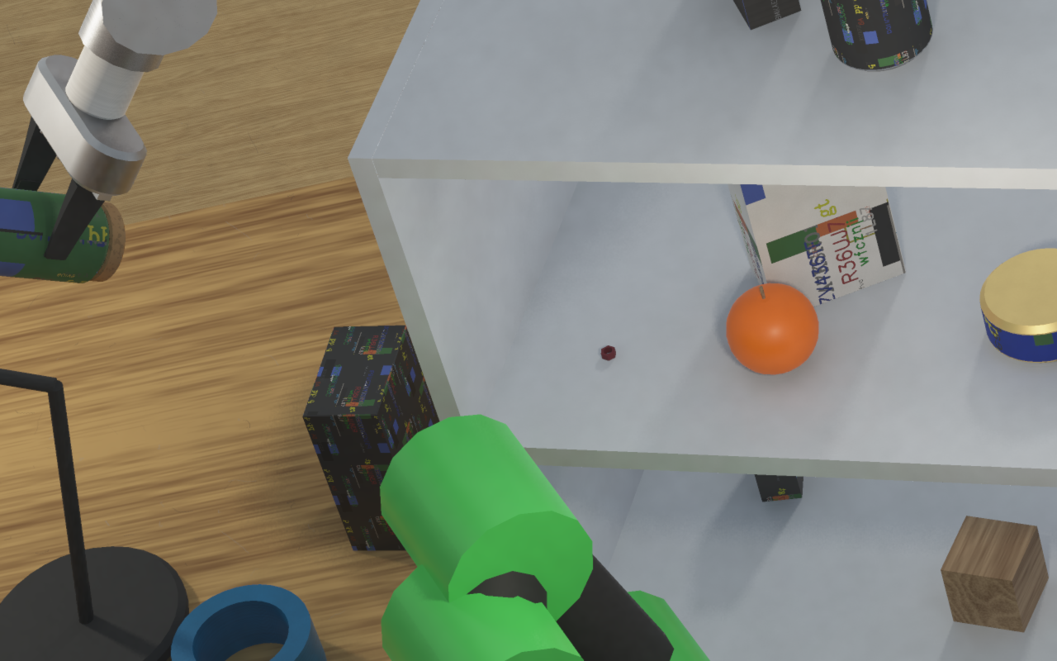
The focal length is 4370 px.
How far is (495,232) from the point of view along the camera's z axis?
3082 millimetres

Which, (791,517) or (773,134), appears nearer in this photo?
(773,134)

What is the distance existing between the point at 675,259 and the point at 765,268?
0.12 m

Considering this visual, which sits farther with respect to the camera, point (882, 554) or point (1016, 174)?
point (882, 554)

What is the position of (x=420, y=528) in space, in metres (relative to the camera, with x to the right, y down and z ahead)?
(-0.070, 0.128, 2.831)

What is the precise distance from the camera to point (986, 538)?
316.7 centimetres

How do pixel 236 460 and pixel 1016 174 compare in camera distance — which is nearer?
pixel 1016 174

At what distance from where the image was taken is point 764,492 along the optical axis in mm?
3320

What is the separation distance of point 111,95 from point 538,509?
72.0cm

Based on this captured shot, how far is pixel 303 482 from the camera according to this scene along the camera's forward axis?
3493 millimetres

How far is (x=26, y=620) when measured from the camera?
342.5cm

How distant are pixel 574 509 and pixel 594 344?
0.19 meters

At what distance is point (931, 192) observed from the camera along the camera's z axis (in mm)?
3130

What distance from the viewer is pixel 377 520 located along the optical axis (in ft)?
11.12

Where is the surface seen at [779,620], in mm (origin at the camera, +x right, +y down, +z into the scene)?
(185, 214, 3234)

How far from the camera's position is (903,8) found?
2.79 m

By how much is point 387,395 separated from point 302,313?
0.33m
